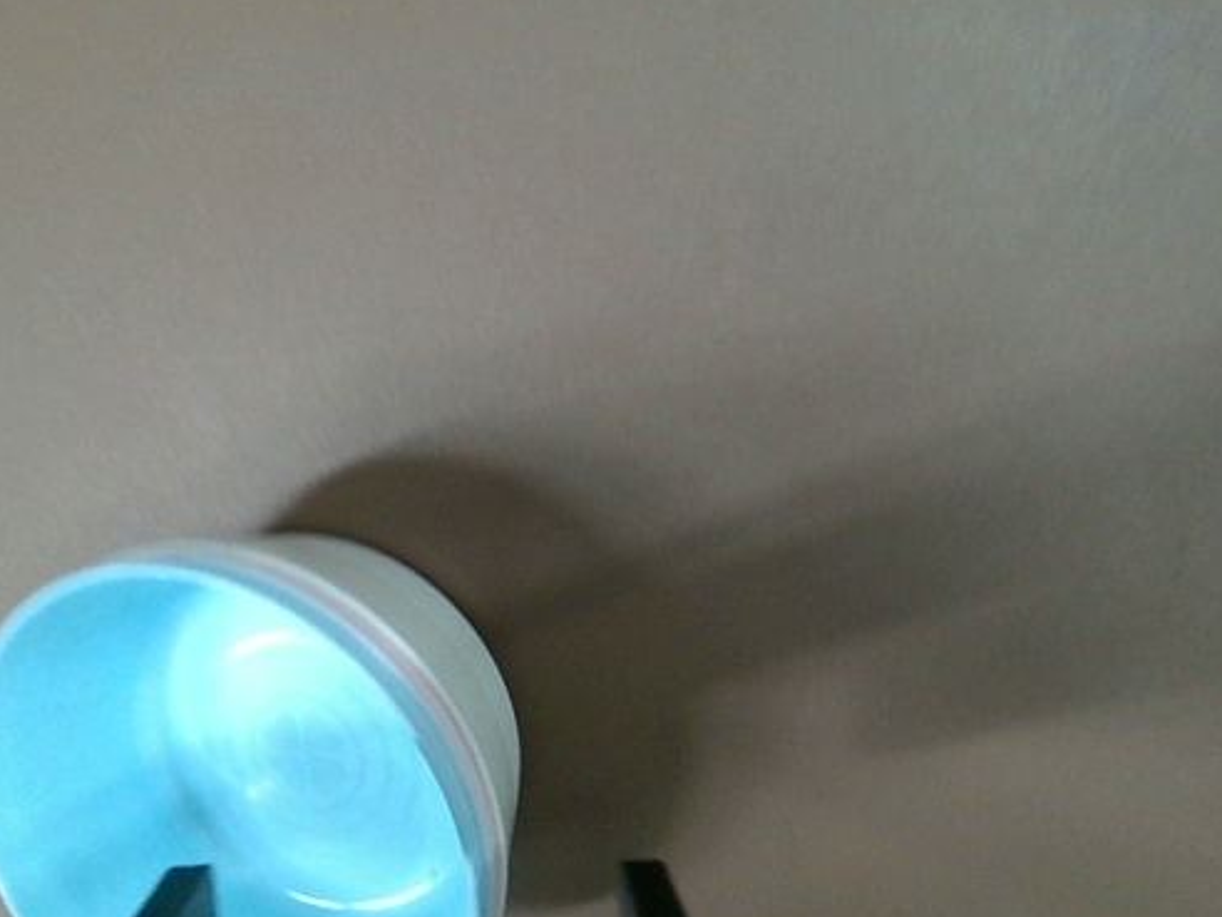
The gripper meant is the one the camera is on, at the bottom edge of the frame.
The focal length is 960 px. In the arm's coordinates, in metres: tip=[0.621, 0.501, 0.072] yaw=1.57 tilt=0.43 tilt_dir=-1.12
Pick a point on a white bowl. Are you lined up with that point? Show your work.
White bowl: pixel (425, 632)
Spot straight below the gripper: (520, 755)
Offset right in the picture ≈ -0.009 m
Offset up in the picture ≈ 0.038 m
Picture right, in the arm's axes = (cos(yaw), sin(yaw)) = (cos(1.57), sin(1.57)) = (0.001, 1.000)
Picture up, in the arm's axes = (-sin(yaw), cos(yaw)) = (-1.000, 0.001)
Move = offset right * picture right + offset up * picture up = -0.009 * (0.001, 1.000) + 0.038 * (-1.000, 0.001) = (-0.038, -0.009) m
Target = tip + move = (0.621, 0.501) + (-0.038, -0.009) = (0.583, 0.492) m
Length of the move = sqrt((-0.038)^2 + (-0.009)^2) = 0.039 m
Lined up (within 0.02 m)? 0.039 >= 0.02, so no
